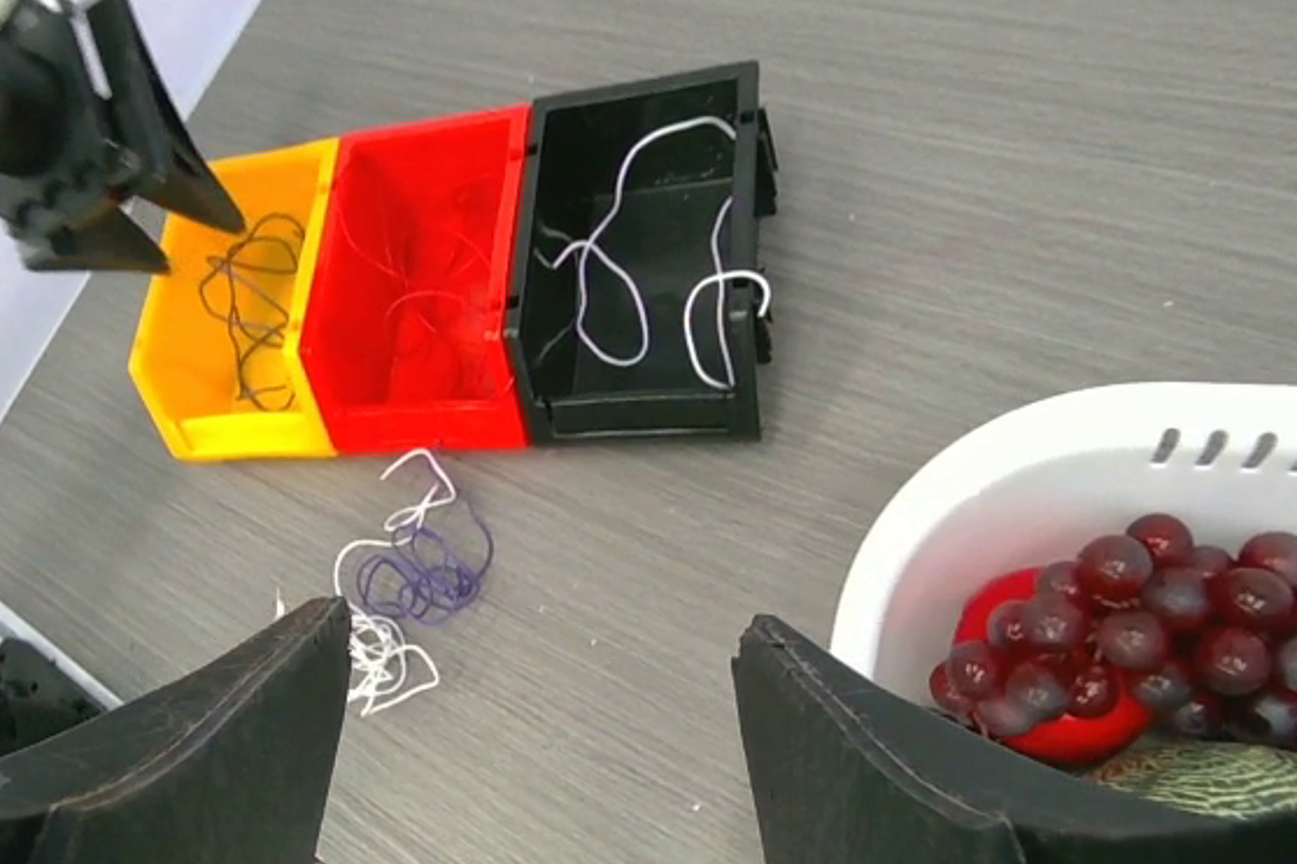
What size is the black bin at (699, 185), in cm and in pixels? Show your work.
Real size ≈ 17.9 cm
Edges: (632, 434), (649, 83)
Size in pixels = sqrt((649 - 632)^2 + (434 - 83)^2) = 351 px
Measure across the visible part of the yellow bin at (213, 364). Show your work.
Real size ≈ 18.3 cm
Edges: (230, 458), (235, 157)
Size in pixels = sqrt((235 - 230)^2 + (458 - 157)^2) = 301 px
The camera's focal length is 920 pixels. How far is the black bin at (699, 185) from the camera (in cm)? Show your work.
Depth = focal length * real size / size in pixels = 920 * 17.9 / 351 = 46.9 cm
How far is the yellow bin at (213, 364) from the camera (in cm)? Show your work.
Depth = focal length * real size / size in pixels = 920 * 18.3 / 301 = 55.9 cm
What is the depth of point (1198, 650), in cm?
28.9
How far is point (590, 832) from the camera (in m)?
0.44
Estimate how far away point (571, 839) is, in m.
0.44
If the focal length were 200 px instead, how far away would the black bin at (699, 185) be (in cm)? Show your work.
Depth = focal length * real size / size in pixels = 200 * 17.9 / 351 = 10.2 cm
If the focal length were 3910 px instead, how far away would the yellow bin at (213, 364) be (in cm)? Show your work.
Depth = focal length * real size / size in pixels = 3910 * 18.3 / 301 = 237.7 cm
